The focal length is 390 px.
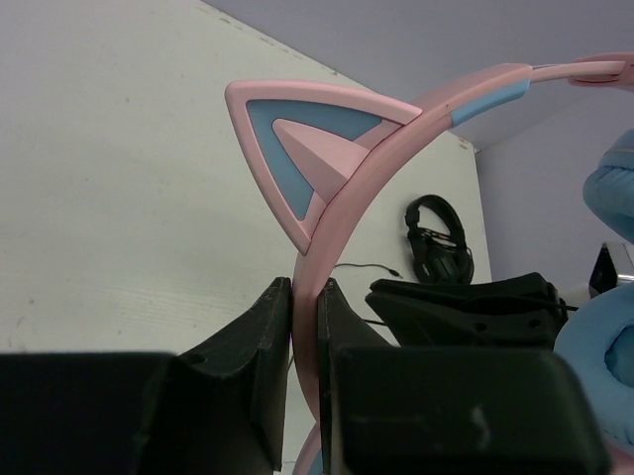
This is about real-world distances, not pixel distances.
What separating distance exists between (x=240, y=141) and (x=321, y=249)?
4.0 cm

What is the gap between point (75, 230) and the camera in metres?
0.445

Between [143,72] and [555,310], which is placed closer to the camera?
[555,310]

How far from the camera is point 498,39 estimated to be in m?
0.711

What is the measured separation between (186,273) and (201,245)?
44mm

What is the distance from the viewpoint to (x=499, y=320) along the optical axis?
25.6 centimetres

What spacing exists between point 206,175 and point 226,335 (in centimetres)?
50.4

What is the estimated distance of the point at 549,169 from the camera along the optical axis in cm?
88.0

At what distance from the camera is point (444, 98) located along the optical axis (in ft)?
0.348

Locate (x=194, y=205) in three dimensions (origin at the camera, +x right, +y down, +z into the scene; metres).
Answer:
(-0.173, -0.052, 0.536)

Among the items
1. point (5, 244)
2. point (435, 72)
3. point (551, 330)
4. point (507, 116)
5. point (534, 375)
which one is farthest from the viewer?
point (507, 116)

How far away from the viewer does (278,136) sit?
0.359 feet

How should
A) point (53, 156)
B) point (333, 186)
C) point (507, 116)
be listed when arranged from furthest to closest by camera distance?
point (507, 116)
point (53, 156)
point (333, 186)

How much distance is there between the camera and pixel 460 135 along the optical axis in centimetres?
98.3

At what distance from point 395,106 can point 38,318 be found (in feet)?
1.474

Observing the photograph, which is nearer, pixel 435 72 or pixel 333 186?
pixel 333 186

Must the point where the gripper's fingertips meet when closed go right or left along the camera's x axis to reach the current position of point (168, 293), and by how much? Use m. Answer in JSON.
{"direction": "left", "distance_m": 0.183}

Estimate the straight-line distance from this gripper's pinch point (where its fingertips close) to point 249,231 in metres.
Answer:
0.435

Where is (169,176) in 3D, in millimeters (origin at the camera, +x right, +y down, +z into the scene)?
(-205, -90, 527)

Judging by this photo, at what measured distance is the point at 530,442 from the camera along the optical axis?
3.0 centimetres

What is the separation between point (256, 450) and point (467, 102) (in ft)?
0.326

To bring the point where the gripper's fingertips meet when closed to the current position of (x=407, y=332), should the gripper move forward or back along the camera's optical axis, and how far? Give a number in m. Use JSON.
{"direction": "forward", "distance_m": 0.139}

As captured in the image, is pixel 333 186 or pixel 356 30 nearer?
pixel 333 186

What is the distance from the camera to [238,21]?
677 mm

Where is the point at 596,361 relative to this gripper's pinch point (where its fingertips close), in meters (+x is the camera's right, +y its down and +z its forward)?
(0.127, 0.036, 0.018)

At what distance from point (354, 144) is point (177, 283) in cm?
43.4

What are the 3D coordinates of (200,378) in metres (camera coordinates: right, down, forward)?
(-0.013, 0.015, 0.043)
